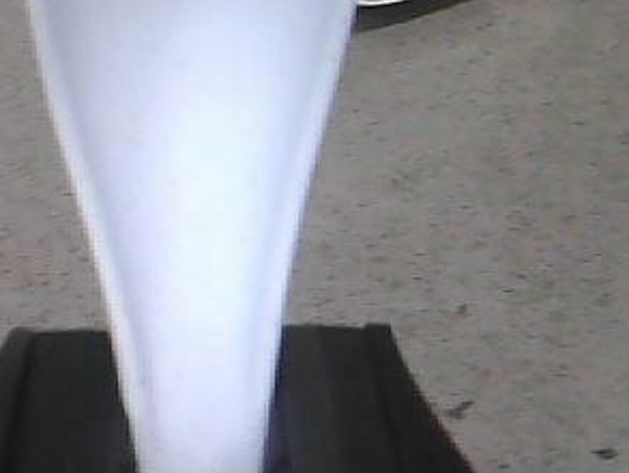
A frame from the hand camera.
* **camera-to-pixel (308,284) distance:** 48.5 centimetres
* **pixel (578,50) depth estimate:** 63.7 centimetres
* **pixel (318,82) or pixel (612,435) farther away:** pixel (612,435)
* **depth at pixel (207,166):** 11.2 centimetres
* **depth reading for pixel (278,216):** 11.2 centimetres
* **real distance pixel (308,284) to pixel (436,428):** 38.6 centimetres
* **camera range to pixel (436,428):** 9.9 centimetres
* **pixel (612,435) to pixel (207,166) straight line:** 35.3 centimetres
